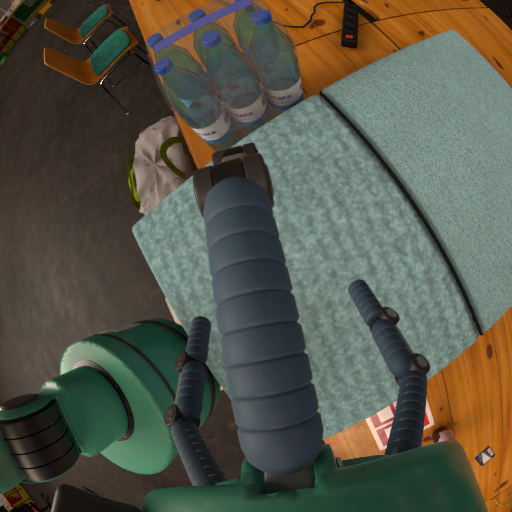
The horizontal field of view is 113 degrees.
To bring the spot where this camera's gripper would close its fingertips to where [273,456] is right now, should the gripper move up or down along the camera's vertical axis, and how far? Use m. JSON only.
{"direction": "down", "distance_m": 0.025}

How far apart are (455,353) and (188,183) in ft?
2.316

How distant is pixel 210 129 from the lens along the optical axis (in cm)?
54.2

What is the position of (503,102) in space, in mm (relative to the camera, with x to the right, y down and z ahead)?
(661, -410, 372)

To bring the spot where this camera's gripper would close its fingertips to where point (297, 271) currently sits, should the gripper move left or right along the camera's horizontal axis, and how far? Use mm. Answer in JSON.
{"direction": "right", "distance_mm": 72}

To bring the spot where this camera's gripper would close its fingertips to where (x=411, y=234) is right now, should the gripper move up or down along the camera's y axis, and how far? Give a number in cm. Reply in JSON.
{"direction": "up", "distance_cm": 5.1}

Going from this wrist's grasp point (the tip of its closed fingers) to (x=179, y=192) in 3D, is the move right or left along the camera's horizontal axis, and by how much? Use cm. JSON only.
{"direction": "left", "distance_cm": 18.2}

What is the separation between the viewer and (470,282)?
16.32 inches

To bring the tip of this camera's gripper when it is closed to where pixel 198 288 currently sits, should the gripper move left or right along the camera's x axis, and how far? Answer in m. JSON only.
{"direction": "left", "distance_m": 0.131}

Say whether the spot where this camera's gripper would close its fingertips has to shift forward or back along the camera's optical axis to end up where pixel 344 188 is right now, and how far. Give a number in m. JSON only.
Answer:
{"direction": "forward", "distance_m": 0.306}

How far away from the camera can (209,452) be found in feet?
0.327

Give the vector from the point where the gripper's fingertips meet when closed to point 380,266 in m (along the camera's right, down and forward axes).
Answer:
(0.233, 0.012, 0.287)

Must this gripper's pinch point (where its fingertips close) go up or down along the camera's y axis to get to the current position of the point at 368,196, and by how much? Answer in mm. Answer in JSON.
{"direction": "up", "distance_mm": 126}

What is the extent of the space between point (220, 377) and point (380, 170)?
0.555 meters

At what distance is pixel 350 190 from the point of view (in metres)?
0.479

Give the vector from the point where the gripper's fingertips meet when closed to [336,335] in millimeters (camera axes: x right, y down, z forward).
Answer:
(149, 148, 300)

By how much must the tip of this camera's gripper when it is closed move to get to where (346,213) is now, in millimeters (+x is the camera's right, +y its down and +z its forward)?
(168, -91, 304)

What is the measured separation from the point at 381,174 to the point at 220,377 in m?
0.548

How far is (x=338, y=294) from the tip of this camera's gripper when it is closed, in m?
0.344

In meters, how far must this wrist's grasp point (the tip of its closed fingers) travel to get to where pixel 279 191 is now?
0.363
